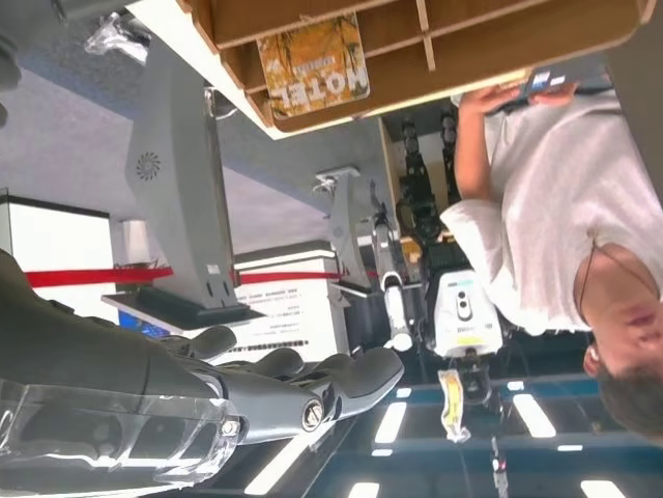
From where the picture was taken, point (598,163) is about 96.7 cm away.
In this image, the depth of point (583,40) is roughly 23.7 cm.
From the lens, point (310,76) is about 24.2 cm away.
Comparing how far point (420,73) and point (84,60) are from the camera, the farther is point (84,60).
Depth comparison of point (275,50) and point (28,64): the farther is point (28,64).
